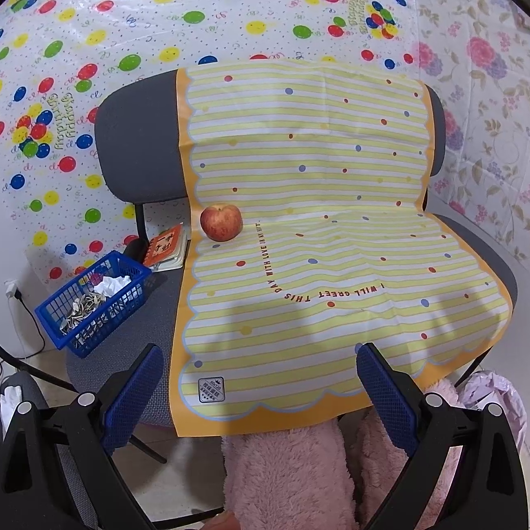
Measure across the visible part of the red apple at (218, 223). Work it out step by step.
Real span ≈ 7.9 cm
Edge pixels: (200, 223), (242, 223)
Span in pixels = 242 − 200 = 42 px
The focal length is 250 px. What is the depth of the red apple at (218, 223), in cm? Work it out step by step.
Depth = focal length × real span ÷ span in pixels = 250 × 7.9 ÷ 42 = 47.0 cm
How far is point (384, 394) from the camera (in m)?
0.078
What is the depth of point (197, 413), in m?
0.241
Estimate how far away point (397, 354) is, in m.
0.260
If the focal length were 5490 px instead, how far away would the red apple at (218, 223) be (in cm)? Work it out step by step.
Depth = focal length × real span ÷ span in pixels = 5490 × 7.9 ÷ 42 = 1032.6 cm
